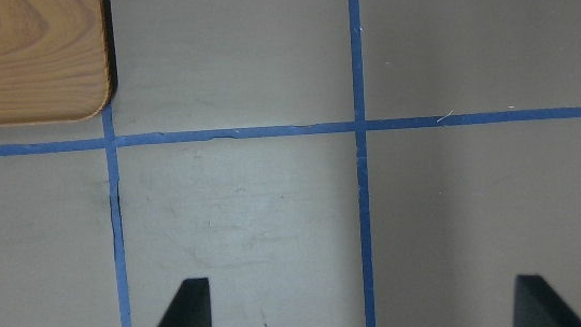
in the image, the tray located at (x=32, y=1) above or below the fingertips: above
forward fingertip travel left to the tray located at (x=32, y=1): 0.321 m
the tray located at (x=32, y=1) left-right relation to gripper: left
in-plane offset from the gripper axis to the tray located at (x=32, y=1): 0.283 m left, 0.126 m up
